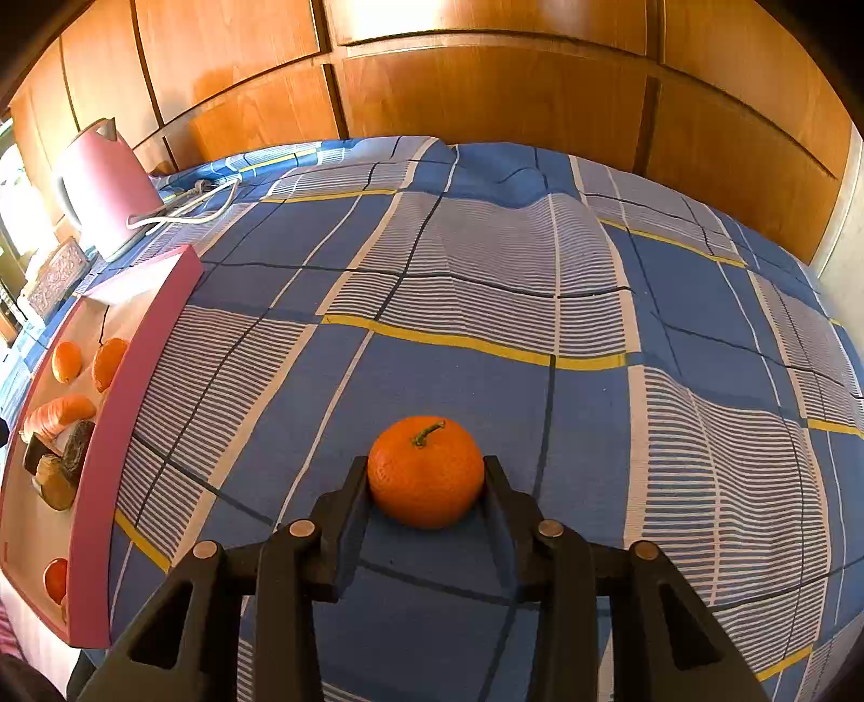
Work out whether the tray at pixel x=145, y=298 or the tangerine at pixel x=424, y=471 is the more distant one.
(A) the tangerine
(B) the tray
(B)
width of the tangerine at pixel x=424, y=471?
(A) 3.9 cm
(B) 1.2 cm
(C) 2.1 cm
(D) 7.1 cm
(A)
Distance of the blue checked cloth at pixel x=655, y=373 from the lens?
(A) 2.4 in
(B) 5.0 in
(B)
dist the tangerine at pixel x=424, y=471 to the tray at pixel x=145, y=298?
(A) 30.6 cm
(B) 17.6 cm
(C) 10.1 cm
(A)
